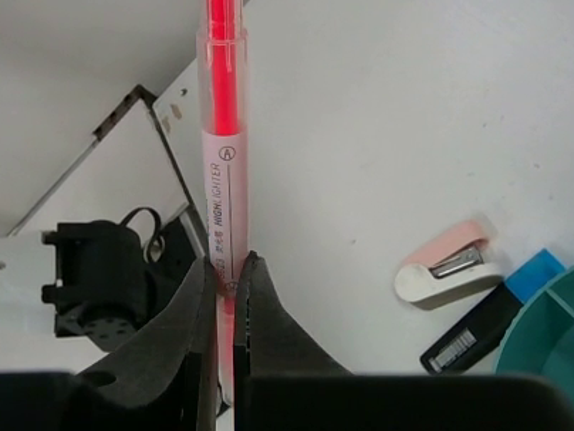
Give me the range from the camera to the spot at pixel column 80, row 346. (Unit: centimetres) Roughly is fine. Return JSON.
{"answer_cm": 59}

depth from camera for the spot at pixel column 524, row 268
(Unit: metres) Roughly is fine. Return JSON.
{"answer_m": 0.34}

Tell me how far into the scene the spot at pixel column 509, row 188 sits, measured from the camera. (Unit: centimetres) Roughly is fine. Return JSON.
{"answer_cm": 38}

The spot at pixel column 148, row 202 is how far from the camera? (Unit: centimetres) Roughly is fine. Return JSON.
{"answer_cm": 60}

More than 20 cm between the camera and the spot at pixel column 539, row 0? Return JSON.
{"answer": true}

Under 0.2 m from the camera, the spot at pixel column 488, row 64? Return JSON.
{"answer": false}

